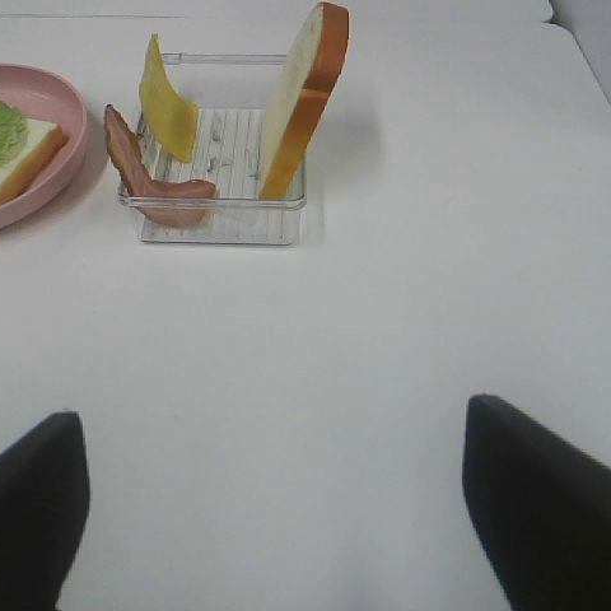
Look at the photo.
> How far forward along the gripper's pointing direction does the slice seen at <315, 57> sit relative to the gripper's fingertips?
344 millimeters.
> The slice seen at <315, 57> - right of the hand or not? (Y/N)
Y.
